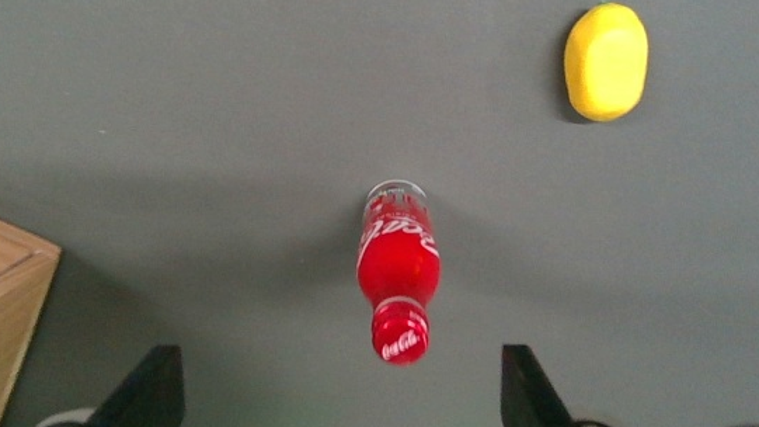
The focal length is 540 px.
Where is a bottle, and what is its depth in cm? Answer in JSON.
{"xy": [399, 271], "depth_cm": 30.0}
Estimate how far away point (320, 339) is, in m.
0.47
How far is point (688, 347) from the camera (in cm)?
47.5
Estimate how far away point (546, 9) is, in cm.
39.9
